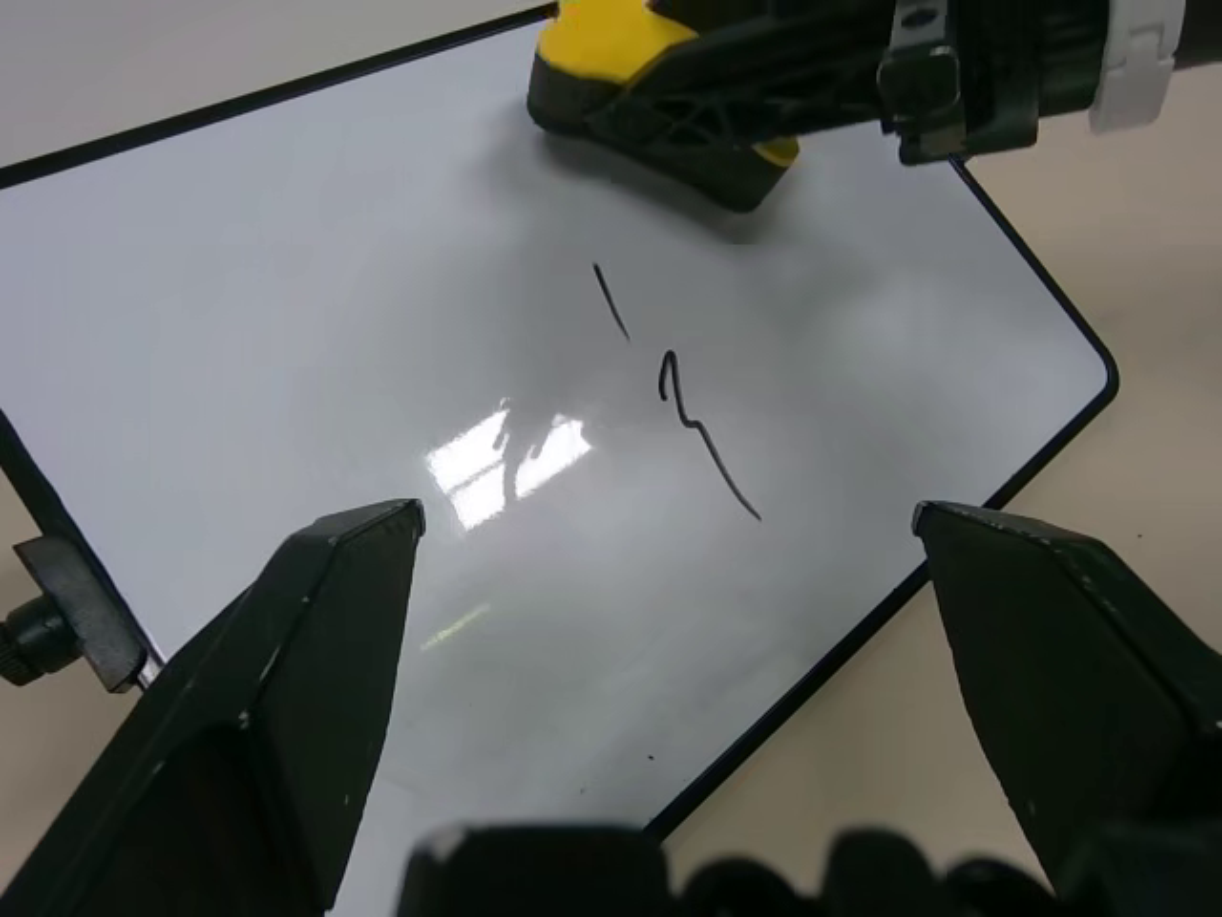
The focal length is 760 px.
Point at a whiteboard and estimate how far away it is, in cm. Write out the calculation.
Position in the image: (308, 306)
Edges: (340, 85), (770, 705)
Span in pixels = √((770 − 340)² + (705 − 85)²) = 755 px
True span ≈ 19.5 cm
Depth = focal length × true span ÷ span in pixels = 760 × 19.5 ÷ 755 = 19.6 cm
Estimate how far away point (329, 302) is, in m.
0.184
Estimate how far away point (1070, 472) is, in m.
0.247
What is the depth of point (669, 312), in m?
0.215
